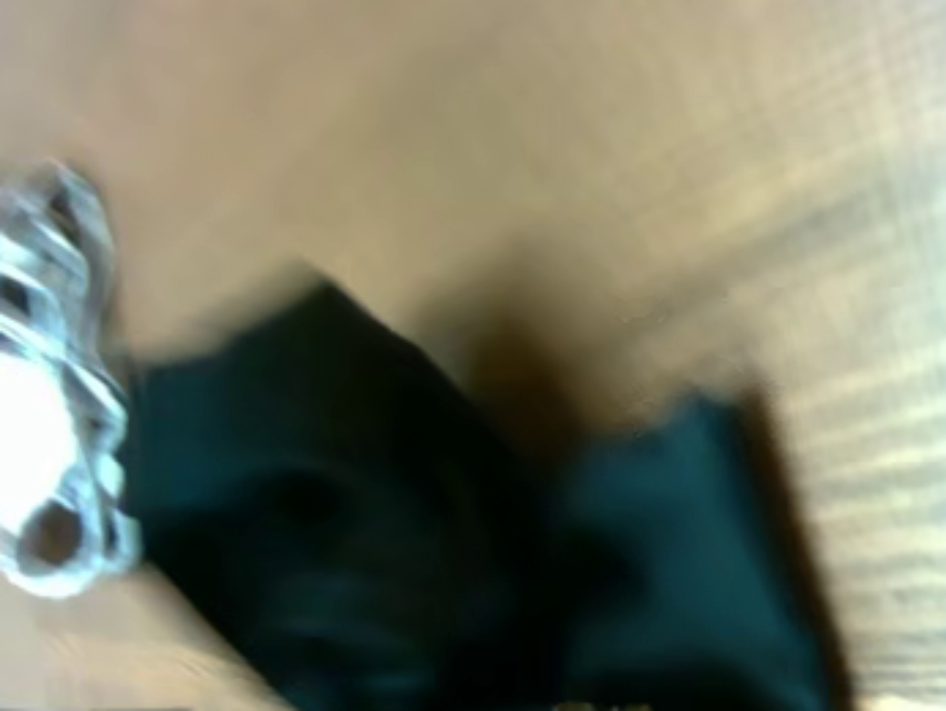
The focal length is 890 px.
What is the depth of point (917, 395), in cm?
19.8
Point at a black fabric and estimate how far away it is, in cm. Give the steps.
Pixel: (449, 592)
Endpoints: (193, 605), (797, 601)
Span in the image = √((797 − 193)² + (605 − 601)²) = 604 px
Real span ≈ 16.5 cm
Depth = focal length × real span ÷ span in the image = 890 × 16.5 ÷ 604 = 24.3 cm
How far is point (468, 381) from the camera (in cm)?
31.4
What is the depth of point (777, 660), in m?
0.23
